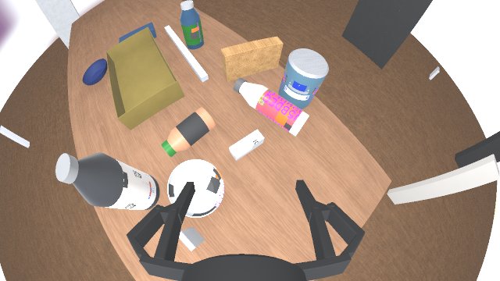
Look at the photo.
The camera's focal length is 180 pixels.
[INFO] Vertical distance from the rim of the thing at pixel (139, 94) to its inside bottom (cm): 5.2
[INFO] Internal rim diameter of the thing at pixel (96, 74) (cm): 9.4
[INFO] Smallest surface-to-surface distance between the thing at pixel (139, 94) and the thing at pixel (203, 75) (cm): 4.8
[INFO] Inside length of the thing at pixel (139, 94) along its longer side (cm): 27.1
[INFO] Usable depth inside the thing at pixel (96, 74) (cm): 2.6
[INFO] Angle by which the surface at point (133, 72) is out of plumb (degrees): 90
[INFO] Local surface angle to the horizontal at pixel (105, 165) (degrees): 60
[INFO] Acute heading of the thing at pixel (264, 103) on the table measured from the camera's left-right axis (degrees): 37
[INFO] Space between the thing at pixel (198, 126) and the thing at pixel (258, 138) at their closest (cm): 5.0
